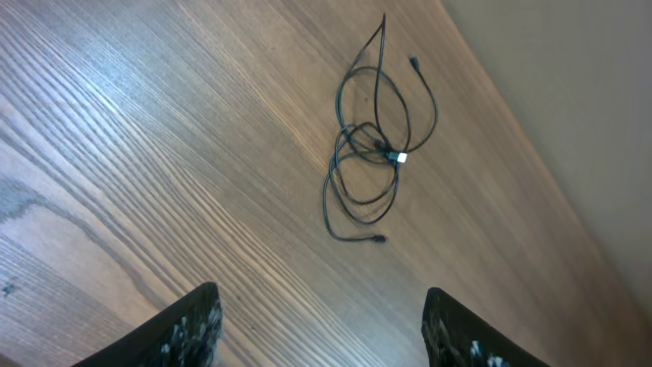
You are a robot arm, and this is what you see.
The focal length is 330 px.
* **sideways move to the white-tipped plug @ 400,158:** Right: 108mm.
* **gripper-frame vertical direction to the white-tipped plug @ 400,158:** Down.
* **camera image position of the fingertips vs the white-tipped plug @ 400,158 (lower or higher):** Lower.
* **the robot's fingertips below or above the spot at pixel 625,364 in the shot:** Above.
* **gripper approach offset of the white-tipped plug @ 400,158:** 381mm.
